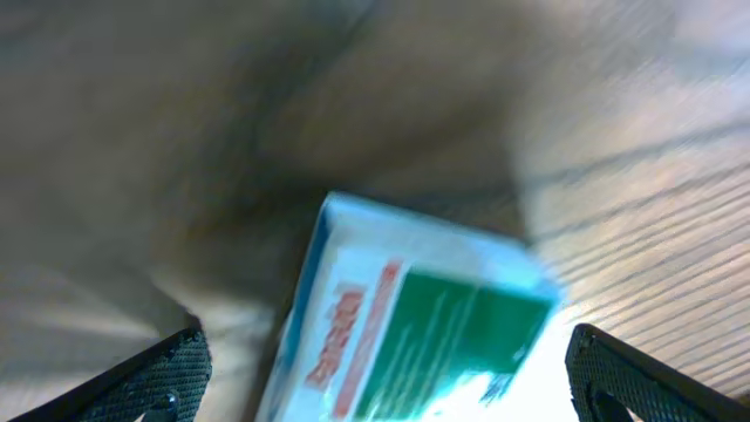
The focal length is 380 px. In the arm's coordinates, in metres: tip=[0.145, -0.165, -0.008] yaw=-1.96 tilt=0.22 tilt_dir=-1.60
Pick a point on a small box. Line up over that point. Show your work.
Small box: pixel (409, 328)
Going straight down, the gripper lands at: (374, 346)
Error right in the image ≈ 0.003 m
Error up in the image ≈ 0.020 m
Image right, in the arm's axes = (cos(yaw), sin(yaw)) = (cos(-1.96), sin(-1.96)) = (-0.379, -0.925)
Image up, in the arm's axes = (-sin(yaw), cos(yaw)) = (0.925, -0.379)
Move = error right * image right + error up * image up = 0.003 * (-0.379, -0.925) + 0.020 * (0.925, -0.379) = (0.017, -0.010) m
Target = tip + move = (0.145, -0.165) + (0.017, -0.010) = (0.162, -0.175) m
Distance to move = sqrt(0.017^2 + (-0.010)^2) = 0.01972 m
Lined up before the move (within 0.02 m)? 0.01972 < 0.02, so yes
